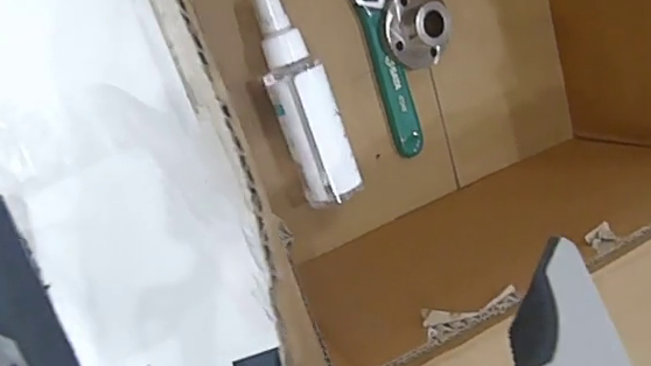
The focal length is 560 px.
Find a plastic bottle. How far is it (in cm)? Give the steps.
Location: (298, 85)
Opposite edges: (274, 107), (330, 87)
Size in the image = √((330 - 274)² + (107 - 87)²) = 59 px
True size ≈ 3.9 cm
Distance = focal length · true size / size in the image = 560 · 3.9 / 59 = 37.0 cm
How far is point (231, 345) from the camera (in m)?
0.422
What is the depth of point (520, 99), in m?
0.449
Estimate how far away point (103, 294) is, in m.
0.383
